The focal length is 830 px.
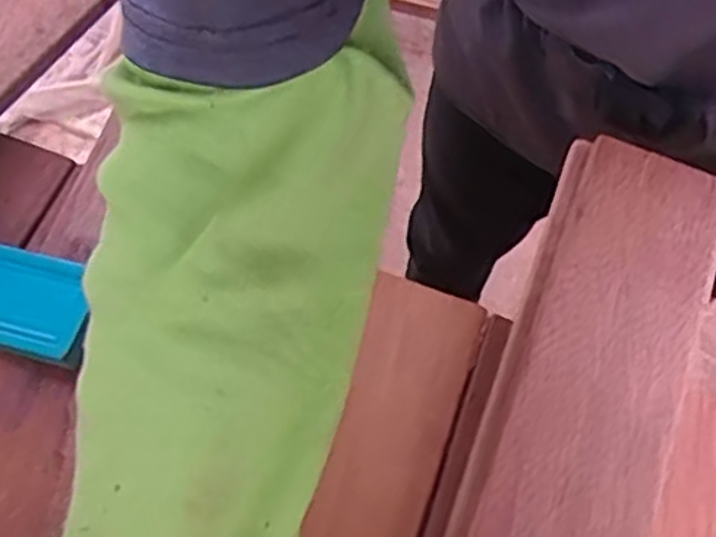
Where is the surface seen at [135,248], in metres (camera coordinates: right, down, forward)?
(-0.064, -0.006, 0.238)

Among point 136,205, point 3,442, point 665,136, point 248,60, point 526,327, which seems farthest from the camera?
point 665,136

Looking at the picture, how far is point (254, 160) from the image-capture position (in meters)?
0.232

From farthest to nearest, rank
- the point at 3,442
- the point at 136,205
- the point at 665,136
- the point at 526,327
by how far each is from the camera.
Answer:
the point at 665,136 → the point at 526,327 → the point at 3,442 → the point at 136,205

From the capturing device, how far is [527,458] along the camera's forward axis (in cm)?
31.5

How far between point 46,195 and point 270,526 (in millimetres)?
209

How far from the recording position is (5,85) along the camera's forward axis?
0.349 metres

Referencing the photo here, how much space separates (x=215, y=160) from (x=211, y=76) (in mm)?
25

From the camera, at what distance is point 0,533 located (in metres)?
0.295

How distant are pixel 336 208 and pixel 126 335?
0.073 metres

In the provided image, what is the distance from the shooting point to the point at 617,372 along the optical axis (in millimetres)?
335

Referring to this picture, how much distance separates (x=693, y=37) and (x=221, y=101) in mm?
202

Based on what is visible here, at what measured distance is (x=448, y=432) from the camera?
34.3cm

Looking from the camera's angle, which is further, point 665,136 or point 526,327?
point 665,136

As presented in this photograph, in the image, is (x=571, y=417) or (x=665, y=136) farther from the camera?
(x=665, y=136)

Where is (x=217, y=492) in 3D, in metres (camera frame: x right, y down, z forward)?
(-0.039, 0.062, 0.227)

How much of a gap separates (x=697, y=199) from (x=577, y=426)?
4.92 inches

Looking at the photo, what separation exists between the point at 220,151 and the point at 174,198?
0.019 m

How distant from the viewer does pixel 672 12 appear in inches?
12.73

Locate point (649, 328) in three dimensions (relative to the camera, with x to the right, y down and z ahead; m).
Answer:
(0.120, 0.025, 0.345)

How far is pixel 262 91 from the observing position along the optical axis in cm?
22.3

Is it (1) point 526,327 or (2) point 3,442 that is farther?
(1) point 526,327

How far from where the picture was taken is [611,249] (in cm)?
35.9
